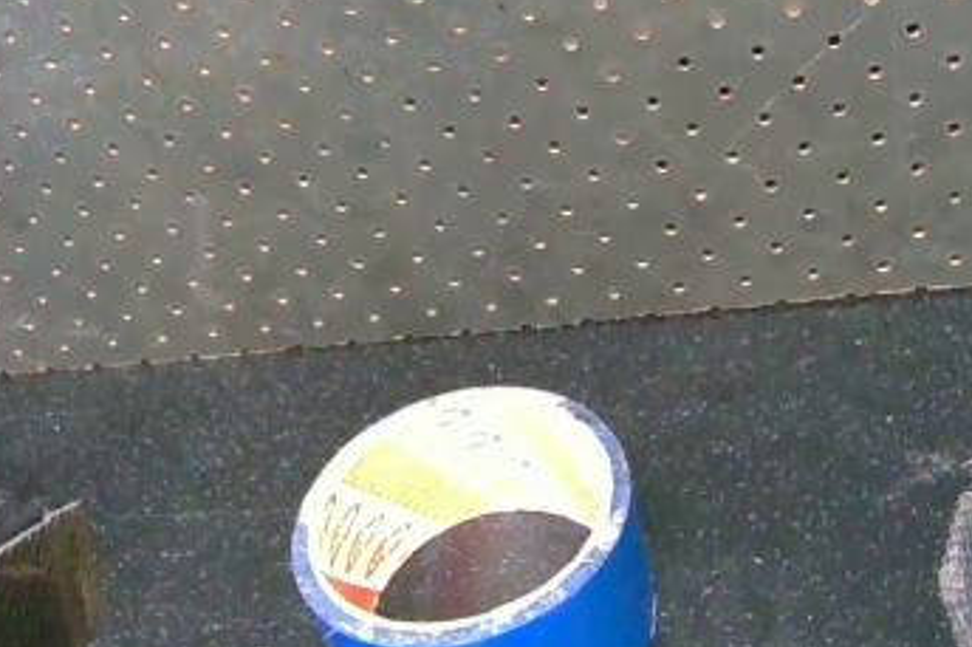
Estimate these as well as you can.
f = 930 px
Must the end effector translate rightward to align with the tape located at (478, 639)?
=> no
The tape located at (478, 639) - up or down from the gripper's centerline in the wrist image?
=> down
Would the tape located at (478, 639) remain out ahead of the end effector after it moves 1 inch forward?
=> yes
